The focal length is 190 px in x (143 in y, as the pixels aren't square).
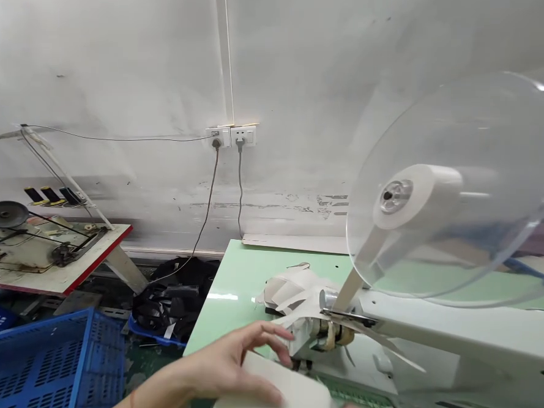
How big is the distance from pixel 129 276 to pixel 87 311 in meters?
0.287

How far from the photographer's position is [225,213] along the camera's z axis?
1037mm

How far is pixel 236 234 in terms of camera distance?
113.4 cm

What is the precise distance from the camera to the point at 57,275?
1.981 feet

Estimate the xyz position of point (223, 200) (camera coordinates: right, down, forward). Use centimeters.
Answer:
(-24.6, -2.6, 95.5)

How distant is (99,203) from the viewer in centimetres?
90.7

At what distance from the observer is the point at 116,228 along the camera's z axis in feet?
2.904

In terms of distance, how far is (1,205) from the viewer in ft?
1.389

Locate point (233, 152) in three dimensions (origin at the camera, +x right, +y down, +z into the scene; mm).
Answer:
(-149, -268, 738)

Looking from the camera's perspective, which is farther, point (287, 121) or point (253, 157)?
point (253, 157)

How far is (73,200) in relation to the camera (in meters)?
0.711

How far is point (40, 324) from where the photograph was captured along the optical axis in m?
0.686

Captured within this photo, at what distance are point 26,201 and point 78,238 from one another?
1.395ft

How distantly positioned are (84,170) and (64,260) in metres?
0.590

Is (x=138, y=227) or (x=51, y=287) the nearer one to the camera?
(x=51, y=287)

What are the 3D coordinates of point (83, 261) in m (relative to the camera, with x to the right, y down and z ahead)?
(-0.850, 0.360, 0.667)

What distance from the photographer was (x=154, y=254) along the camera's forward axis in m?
1.397

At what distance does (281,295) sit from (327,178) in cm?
61.7

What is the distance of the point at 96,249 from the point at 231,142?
0.928 m

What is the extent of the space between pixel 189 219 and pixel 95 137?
2.237 ft
